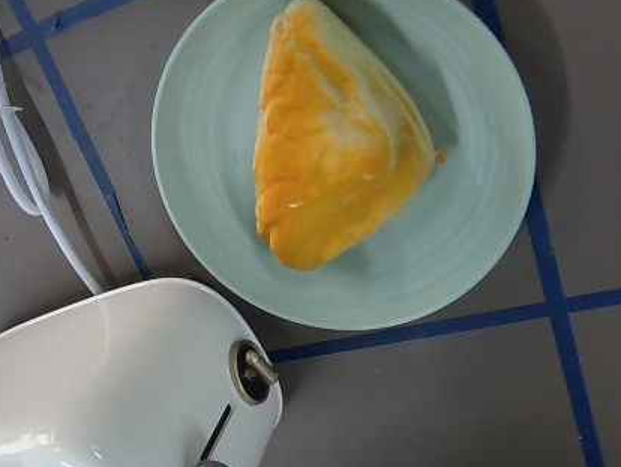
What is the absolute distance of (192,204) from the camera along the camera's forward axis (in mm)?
401

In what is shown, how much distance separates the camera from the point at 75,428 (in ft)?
1.026

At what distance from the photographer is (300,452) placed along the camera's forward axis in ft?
1.606

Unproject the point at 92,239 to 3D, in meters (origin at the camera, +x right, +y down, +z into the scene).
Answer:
(-0.143, 0.004, 0.448)

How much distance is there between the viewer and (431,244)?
38.7cm

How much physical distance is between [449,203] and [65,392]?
0.727 ft

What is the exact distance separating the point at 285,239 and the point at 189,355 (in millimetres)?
82

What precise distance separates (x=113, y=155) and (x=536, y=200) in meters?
0.244

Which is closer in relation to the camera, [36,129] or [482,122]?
[482,122]

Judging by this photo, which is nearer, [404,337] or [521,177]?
[521,177]

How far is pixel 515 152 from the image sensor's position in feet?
1.135

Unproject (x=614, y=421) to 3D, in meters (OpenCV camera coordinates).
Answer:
(0.181, 0.112, 0.422)

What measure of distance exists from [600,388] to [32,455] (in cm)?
31.6

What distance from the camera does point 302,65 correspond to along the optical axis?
1.070 ft

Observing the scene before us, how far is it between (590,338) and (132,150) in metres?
0.286

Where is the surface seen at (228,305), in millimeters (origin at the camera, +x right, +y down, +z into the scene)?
(-50, 44, 421)

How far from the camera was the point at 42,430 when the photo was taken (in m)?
0.316

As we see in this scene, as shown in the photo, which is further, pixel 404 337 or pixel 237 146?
pixel 404 337

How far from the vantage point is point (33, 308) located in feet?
1.597

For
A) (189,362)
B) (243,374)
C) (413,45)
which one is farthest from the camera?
(243,374)

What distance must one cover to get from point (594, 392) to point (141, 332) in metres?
0.266

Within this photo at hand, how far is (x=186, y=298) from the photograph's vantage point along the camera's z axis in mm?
406

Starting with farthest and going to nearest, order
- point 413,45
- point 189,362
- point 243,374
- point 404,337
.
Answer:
point 404,337, point 243,374, point 189,362, point 413,45
